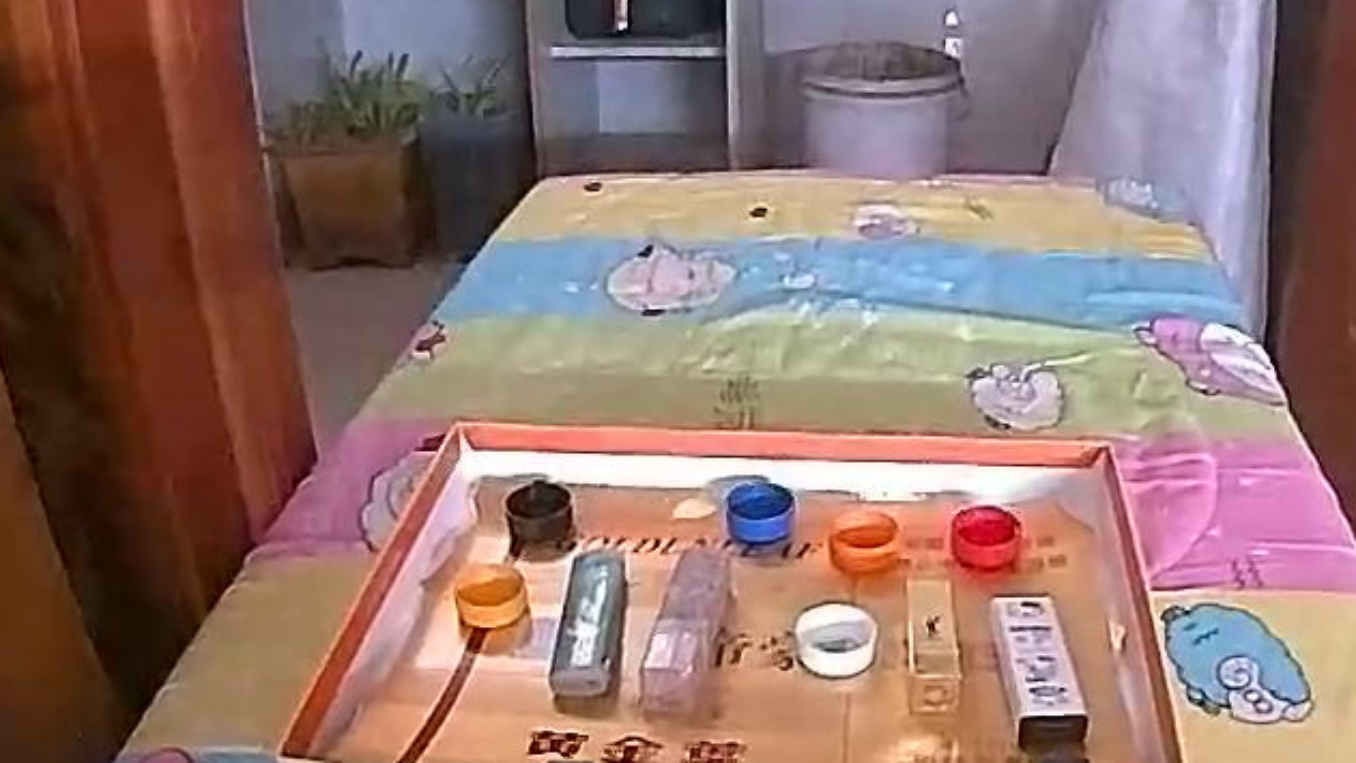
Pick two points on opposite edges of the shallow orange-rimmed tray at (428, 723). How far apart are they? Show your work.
Actual size ~ 31.0 cm
Edge pixels: (337, 641), (1162, 664)
Apparent size = sqrt((1162 - 337)**2 + (664 - 641)**2) = 825 px
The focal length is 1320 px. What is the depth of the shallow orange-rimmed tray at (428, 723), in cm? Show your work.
Distance = focal length * actual size / apparent size = 1320 * 31.0 / 825 = 49.6 cm
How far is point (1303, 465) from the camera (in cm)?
63.0
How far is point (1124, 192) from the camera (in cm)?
96.4
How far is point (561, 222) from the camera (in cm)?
91.7
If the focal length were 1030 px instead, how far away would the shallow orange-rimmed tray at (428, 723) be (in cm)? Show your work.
Distance = focal length * actual size / apparent size = 1030 * 31.0 / 825 = 38.7 cm
